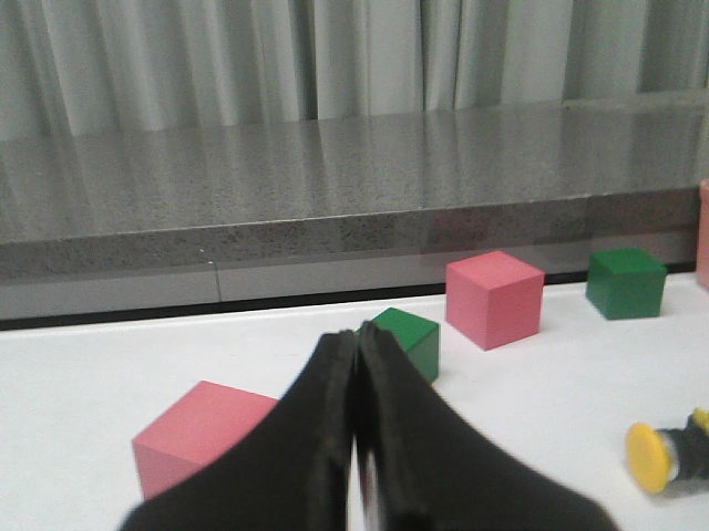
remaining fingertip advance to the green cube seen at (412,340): 24.9 cm
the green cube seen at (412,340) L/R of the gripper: right
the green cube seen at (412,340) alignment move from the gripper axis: 4.6 cm to the right / 13.3 cm down
